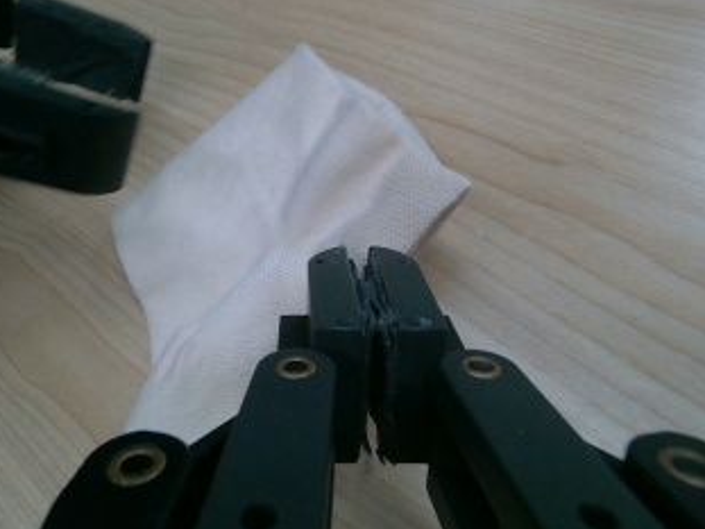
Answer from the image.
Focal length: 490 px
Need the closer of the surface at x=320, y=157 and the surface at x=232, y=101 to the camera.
Between the surface at x=320, y=157 and the surface at x=232, y=101, the one more in the foreground is the surface at x=320, y=157.
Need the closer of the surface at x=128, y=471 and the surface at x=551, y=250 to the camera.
Between the surface at x=128, y=471 and the surface at x=551, y=250, the one more in the foreground is the surface at x=128, y=471.
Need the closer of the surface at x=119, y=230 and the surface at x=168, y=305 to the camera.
Between the surface at x=119, y=230 and the surface at x=168, y=305, the one more in the foreground is the surface at x=168, y=305.
